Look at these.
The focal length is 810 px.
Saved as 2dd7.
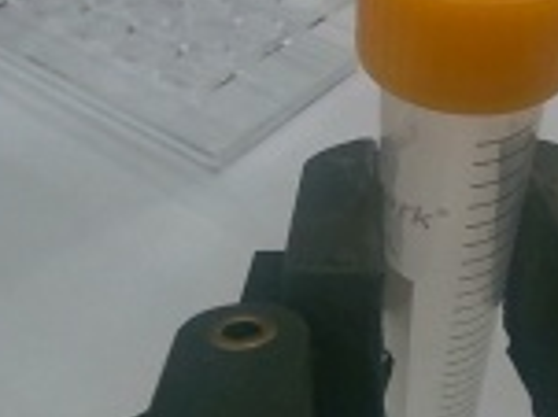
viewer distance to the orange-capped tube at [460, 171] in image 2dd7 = 0.072 m.
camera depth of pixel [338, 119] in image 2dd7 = 0.295 m.
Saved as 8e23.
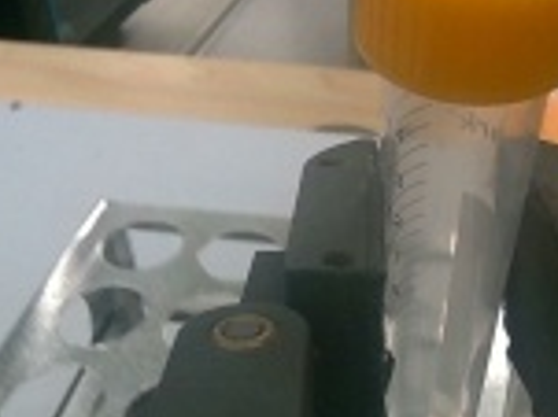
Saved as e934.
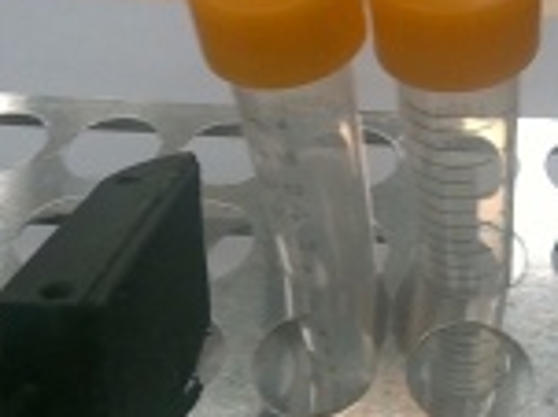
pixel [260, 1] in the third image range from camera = 0.092 m.
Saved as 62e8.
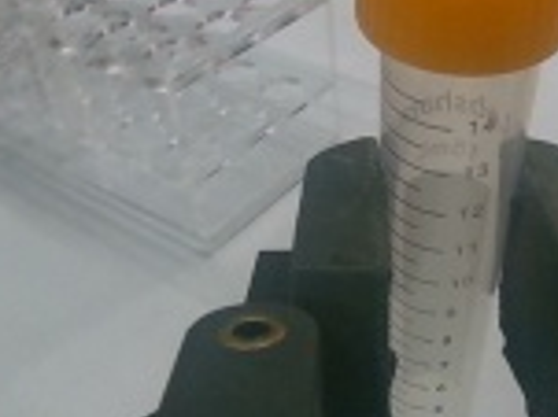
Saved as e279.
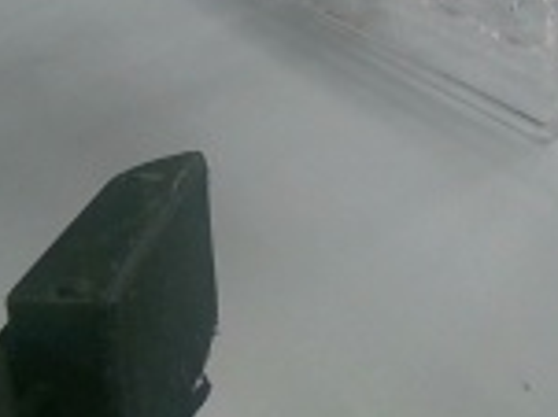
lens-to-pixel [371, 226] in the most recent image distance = 0.225 m.
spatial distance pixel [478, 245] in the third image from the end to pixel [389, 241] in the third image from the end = 0.019 m.
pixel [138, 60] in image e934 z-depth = 0.313 m.
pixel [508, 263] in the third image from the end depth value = 0.130 m.
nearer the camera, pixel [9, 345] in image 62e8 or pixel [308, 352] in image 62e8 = Pixel [308, 352] in image 62e8.
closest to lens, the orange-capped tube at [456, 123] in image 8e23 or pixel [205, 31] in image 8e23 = The orange-capped tube at [456, 123] in image 8e23.
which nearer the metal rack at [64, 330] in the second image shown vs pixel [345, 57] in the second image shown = The metal rack at [64, 330] in the second image shown.
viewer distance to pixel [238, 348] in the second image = 0.071 m.
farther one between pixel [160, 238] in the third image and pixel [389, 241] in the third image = Pixel [389, 241] in the third image.
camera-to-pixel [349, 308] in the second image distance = 0.075 m.
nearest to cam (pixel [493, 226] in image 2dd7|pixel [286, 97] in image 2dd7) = Pixel [493, 226] in image 2dd7.
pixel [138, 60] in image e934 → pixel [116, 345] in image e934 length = 0.248 m.
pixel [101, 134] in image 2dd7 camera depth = 0.297 m.
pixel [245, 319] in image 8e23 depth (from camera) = 0.075 m.
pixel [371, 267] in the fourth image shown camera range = 0.072 m.
